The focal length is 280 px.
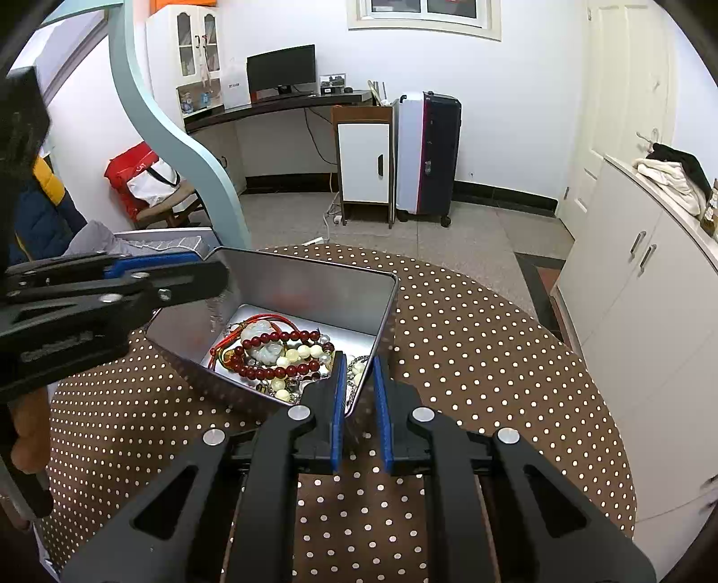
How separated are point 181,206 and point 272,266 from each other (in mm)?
1534

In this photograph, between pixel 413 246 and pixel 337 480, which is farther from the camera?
pixel 413 246

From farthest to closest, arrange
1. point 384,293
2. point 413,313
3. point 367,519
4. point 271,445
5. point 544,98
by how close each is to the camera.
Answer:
point 544,98 > point 413,313 > point 384,293 > point 367,519 > point 271,445

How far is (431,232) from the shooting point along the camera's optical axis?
5.148ft

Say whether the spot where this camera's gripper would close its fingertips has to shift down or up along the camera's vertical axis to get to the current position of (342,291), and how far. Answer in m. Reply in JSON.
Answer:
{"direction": "up", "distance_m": 0.037}

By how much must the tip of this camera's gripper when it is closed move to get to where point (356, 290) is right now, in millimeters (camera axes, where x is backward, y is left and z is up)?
(-49, 3, 38)

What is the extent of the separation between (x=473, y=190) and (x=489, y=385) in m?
2.063

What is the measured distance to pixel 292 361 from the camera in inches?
7.30

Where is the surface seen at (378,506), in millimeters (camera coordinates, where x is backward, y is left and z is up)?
(-122, -11, -120)

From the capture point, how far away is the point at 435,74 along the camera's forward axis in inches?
53.51

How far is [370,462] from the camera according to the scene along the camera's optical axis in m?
0.143

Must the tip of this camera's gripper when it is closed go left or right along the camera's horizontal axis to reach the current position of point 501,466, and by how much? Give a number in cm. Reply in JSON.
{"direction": "right", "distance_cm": 3.6}

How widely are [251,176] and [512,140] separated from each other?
6.909ft

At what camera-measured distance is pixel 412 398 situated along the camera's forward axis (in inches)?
3.51

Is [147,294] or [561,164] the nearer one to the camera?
[147,294]

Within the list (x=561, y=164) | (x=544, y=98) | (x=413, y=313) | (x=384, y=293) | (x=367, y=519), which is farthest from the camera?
(x=561, y=164)

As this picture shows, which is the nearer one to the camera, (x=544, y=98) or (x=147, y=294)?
(x=147, y=294)

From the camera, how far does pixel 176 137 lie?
0.500 meters

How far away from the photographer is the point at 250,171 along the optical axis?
2.093 meters

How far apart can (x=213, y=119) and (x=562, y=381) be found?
1.996m

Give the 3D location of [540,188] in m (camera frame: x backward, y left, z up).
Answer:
(-1.733, -1.438, 0.828)

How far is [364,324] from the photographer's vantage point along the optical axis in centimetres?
20.1

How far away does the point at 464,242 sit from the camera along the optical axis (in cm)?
149.3

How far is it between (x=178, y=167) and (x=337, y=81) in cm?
136.1

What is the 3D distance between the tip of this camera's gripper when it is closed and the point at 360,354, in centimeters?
6.7

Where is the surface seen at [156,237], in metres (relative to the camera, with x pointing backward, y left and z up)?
(-0.711, 0.651, 0.181)

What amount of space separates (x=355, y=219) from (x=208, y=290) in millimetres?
1636
